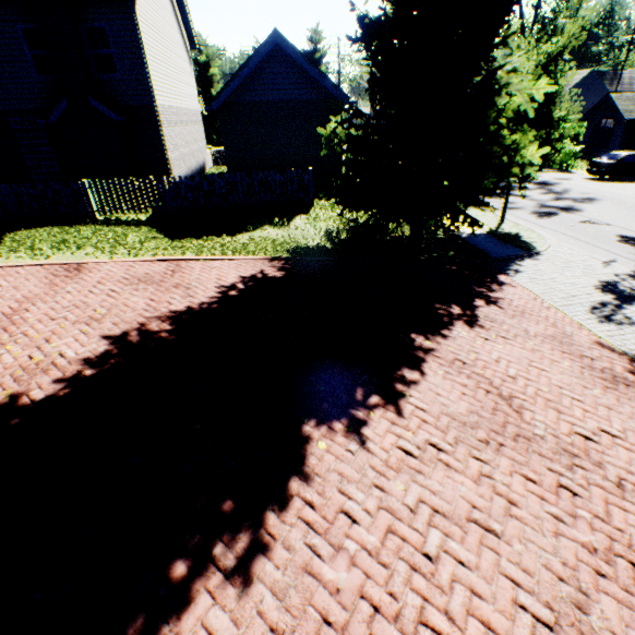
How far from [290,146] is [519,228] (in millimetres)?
10208

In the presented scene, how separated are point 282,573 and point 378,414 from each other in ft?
7.69

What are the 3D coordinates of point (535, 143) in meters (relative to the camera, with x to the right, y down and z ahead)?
(6.03, -4.83, 9.51)

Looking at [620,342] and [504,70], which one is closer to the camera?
[620,342]

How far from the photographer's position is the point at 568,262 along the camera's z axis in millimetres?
10896

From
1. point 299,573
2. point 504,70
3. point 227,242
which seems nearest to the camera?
point 299,573

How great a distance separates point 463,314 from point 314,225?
6.64 meters

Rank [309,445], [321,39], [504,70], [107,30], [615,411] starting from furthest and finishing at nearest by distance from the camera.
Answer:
1. [321,39]
2. [107,30]
3. [504,70]
4. [615,411]
5. [309,445]

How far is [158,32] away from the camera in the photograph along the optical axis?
14.9 meters

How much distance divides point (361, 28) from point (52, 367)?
33.8 ft

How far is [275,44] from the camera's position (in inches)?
507

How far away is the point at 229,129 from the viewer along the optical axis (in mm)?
14524

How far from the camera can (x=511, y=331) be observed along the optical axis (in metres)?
7.39

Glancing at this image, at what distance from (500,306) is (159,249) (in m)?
9.52

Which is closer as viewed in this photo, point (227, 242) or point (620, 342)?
point (620, 342)

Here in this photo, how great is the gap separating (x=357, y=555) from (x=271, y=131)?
50.8ft

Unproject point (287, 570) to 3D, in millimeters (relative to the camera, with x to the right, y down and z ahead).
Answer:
(-268, 2260, 3184)

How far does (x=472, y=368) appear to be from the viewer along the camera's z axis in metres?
6.12

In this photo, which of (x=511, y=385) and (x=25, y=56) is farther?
(x=25, y=56)

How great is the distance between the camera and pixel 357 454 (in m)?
4.34

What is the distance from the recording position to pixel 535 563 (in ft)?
11.1

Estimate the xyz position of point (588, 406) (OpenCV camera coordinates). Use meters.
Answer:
(4.24, 1.39, 5.46)

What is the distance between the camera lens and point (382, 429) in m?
4.73
